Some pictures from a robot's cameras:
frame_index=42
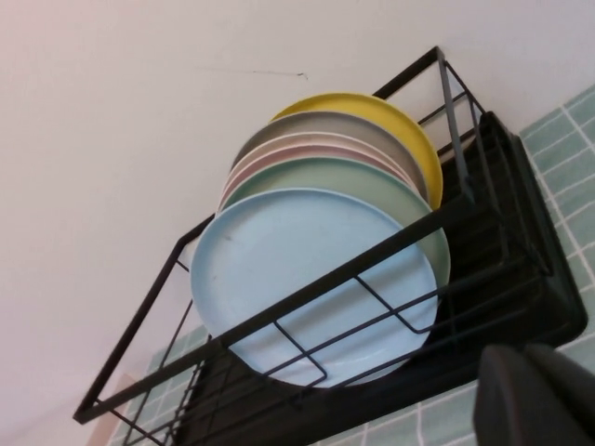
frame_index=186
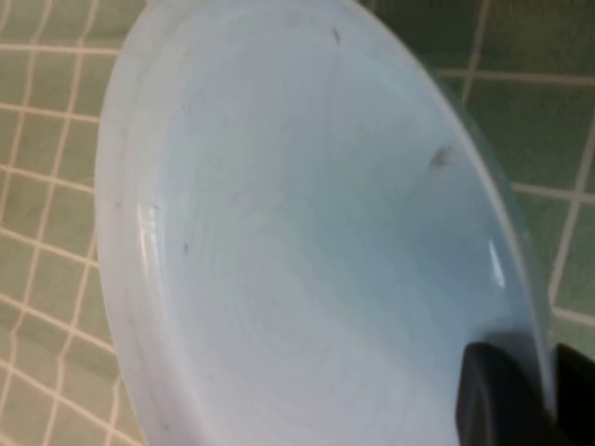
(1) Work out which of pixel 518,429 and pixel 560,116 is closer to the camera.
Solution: Pixel 518,429.
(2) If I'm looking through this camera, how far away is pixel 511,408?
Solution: 8.7 cm.
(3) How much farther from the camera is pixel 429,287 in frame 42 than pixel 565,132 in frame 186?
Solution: 14.3 cm.
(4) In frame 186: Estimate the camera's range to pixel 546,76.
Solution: 22.3 cm.
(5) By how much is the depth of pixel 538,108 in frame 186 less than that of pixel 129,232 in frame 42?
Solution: 42.7 cm.
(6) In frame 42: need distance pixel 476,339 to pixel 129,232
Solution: 42.7 cm.
